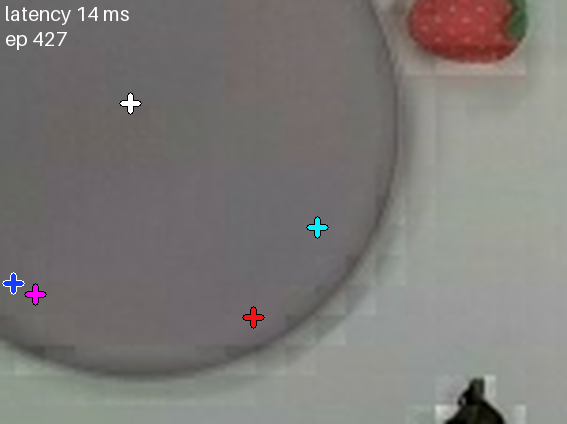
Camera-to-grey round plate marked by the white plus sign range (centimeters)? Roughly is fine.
53
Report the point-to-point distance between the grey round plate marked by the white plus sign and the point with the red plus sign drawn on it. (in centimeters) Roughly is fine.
11
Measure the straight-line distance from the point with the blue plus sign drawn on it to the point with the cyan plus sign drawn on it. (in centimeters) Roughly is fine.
14
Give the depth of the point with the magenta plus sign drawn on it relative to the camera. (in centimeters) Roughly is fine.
53
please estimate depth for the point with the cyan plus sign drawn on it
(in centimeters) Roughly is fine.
51
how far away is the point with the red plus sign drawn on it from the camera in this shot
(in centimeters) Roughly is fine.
52
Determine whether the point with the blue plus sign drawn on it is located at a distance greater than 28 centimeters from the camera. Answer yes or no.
yes
